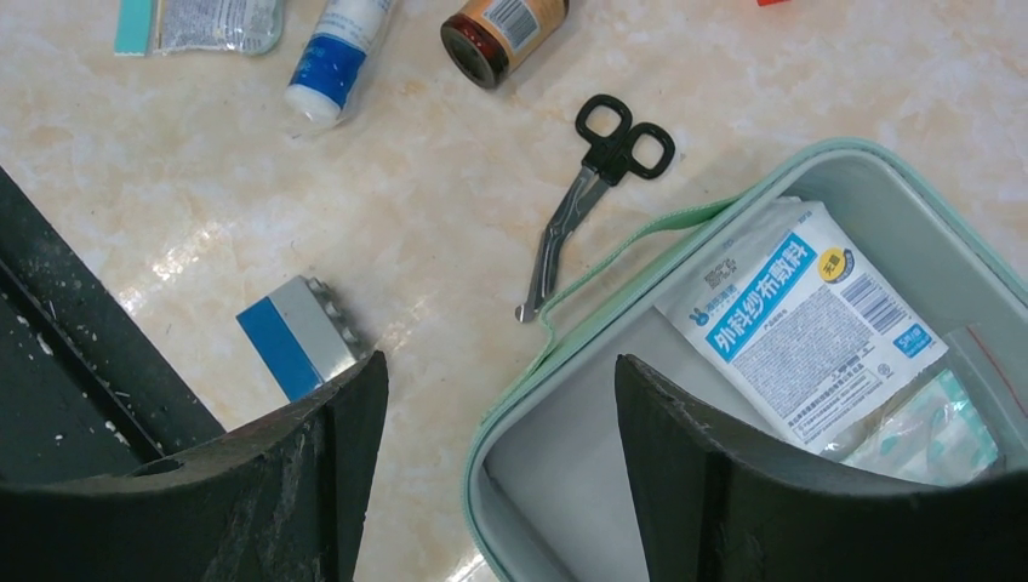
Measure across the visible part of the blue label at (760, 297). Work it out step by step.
Physical span ≈ 7.1 cm
Endpoints: (717, 350), (805, 243)
Span in the image = √((805 − 717)² + (350 − 243)²) = 139 px
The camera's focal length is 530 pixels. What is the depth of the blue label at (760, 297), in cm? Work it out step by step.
Distance = focal length × physical span / span in the image = 530 × 7.1 / 139 = 27.1 cm
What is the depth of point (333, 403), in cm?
10.4
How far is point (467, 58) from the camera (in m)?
0.300
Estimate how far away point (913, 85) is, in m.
0.336
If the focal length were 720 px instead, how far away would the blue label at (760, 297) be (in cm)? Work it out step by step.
Distance = focal length × physical span / span in the image = 720 × 7.1 / 139 = 36.8 cm
